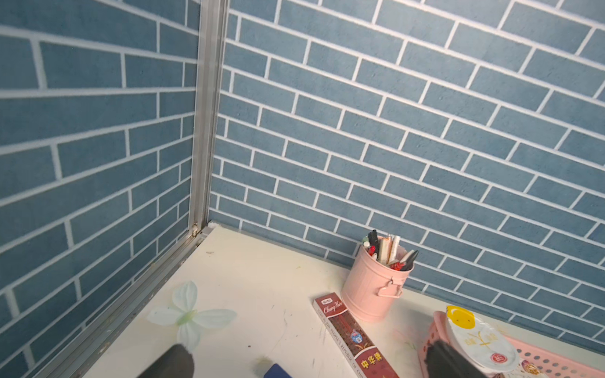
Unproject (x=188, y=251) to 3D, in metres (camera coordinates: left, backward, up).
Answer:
(0.221, -0.481, -0.116)

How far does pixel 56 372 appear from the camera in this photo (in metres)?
0.283

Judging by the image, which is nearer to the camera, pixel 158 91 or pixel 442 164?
pixel 158 91

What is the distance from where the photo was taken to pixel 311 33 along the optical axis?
438 mm

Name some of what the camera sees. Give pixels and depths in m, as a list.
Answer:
- pink pen holder (373, 291): 0.402 m
- brown flat bar (363, 351): 0.356 m
- taller yellow-topped cup (478, 344): 0.308 m

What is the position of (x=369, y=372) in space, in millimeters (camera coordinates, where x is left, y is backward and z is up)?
(-95, -329, -243)

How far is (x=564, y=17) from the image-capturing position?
373 millimetres

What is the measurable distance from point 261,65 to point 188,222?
0.353 m

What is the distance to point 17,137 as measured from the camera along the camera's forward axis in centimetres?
21.5

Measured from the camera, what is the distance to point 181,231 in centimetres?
55.0

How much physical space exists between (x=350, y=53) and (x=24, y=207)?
0.461 meters

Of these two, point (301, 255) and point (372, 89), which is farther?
point (301, 255)

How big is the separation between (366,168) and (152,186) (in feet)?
1.269

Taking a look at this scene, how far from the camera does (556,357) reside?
35.3 cm

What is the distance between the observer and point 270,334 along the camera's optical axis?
0.358 metres

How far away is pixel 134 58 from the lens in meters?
0.316

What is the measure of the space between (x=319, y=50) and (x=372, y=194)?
274mm

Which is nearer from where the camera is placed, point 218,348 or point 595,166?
point 218,348
